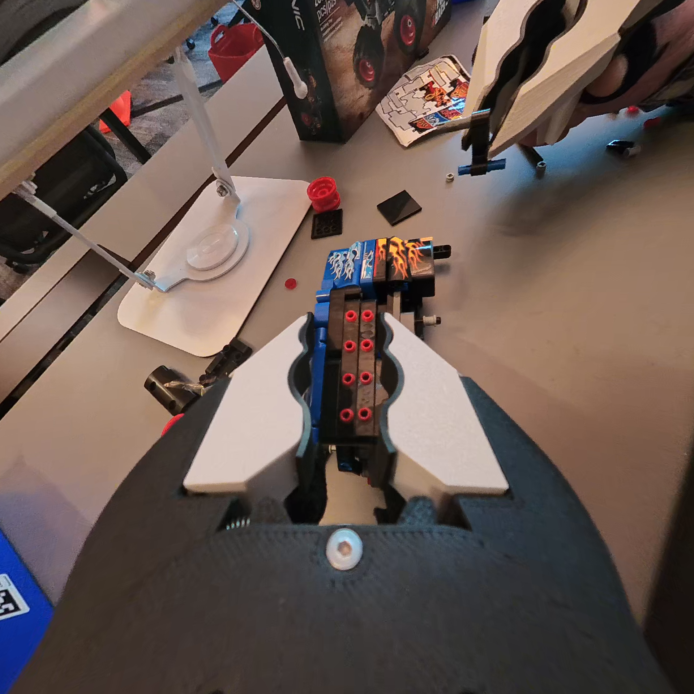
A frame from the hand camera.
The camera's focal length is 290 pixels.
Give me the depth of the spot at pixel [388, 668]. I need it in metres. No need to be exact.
0.04 metres
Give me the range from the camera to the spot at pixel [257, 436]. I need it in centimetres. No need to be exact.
7 centimetres
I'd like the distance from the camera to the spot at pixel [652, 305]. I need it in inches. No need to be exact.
8 inches
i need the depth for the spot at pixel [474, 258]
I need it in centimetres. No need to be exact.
24 centimetres
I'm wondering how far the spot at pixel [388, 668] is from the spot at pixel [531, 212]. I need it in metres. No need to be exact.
0.30 metres
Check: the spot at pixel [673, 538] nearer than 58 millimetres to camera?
nope
